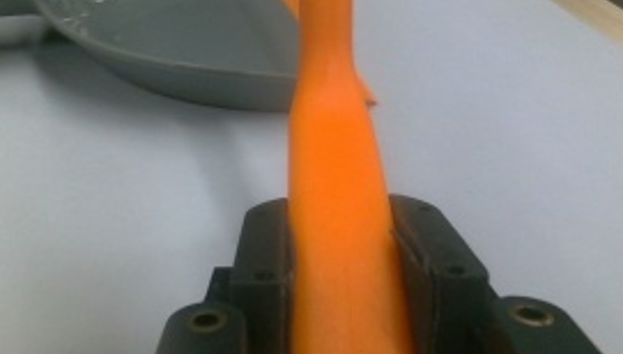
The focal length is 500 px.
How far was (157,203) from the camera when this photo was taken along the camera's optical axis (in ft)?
0.624

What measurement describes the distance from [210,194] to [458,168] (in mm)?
110

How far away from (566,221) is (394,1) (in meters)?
0.199

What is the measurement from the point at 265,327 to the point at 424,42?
10.46 inches

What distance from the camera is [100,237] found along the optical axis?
6.91 inches

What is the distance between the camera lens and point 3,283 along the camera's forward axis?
157mm

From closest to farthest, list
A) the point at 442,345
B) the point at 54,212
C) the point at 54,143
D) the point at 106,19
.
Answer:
the point at 442,345 → the point at 54,212 → the point at 54,143 → the point at 106,19

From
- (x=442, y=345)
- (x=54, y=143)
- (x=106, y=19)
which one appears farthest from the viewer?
(x=106, y=19)

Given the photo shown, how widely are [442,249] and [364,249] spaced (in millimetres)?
13

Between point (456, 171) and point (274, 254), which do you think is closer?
point (274, 254)

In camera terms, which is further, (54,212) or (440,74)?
(440,74)

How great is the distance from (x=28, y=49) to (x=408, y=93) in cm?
19.8

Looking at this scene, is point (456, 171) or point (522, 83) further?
point (522, 83)

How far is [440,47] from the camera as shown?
30.5cm

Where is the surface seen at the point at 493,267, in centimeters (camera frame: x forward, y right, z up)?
(18.7, 6.8, -3.4)

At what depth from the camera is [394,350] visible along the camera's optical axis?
0.076 m

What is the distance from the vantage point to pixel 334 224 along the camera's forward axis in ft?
0.292

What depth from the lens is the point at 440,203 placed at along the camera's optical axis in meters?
0.207

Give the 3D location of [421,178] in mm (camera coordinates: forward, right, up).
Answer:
(218, 47, -1)

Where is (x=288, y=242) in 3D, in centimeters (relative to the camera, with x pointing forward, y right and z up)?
(8.9, -0.4, -1.2)

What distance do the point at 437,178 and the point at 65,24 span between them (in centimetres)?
18.7

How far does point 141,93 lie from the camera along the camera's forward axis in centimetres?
24.0

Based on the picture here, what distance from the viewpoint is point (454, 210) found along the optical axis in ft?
0.675
